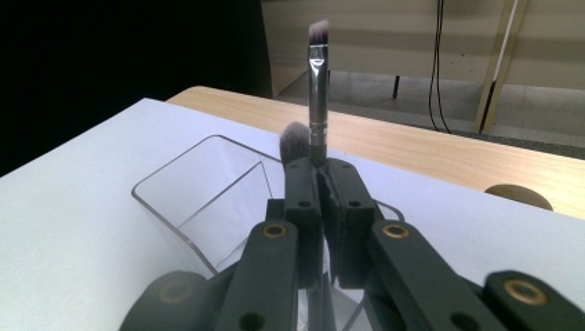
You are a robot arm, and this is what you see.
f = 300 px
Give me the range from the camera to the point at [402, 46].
1250 mm
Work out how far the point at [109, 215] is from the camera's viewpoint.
298 mm
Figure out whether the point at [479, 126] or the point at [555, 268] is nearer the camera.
The point at [555, 268]
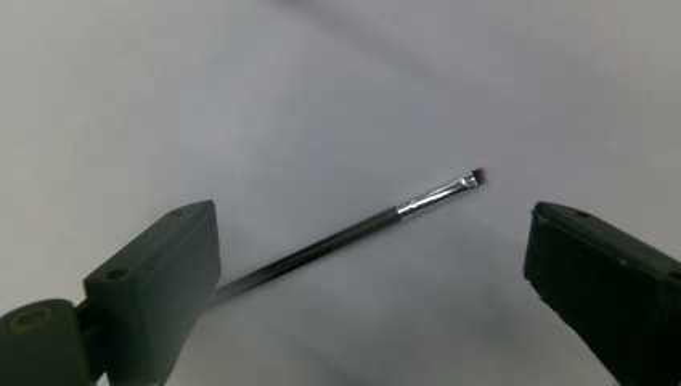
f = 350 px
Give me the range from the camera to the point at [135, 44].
141 mm
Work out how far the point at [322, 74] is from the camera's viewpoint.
134 mm
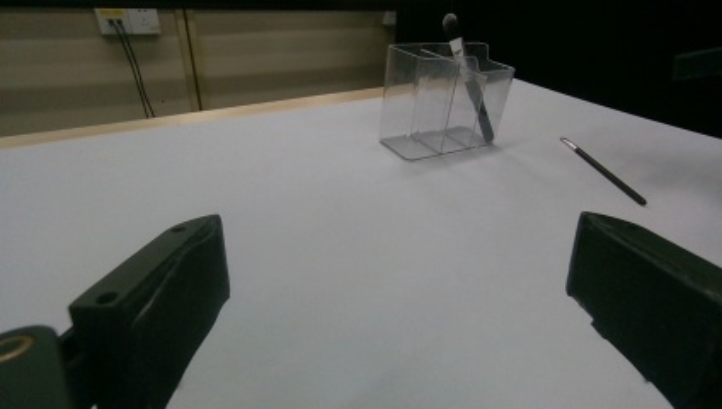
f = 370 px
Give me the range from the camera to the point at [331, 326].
199 mm
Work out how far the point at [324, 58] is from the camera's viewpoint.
1653 mm
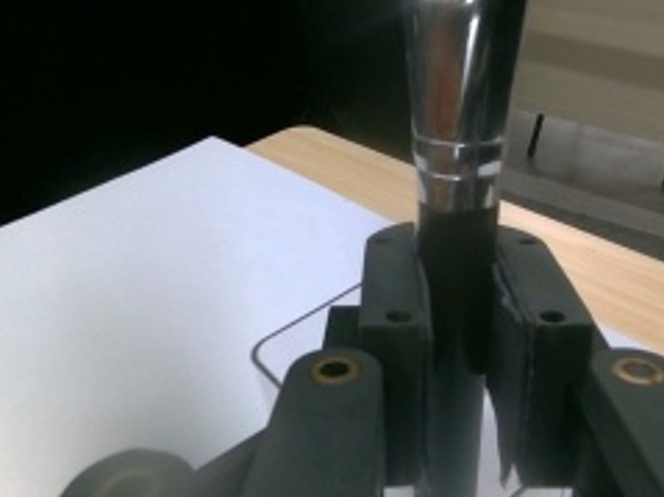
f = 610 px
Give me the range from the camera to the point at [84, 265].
433 mm
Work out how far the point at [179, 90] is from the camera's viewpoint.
903 mm
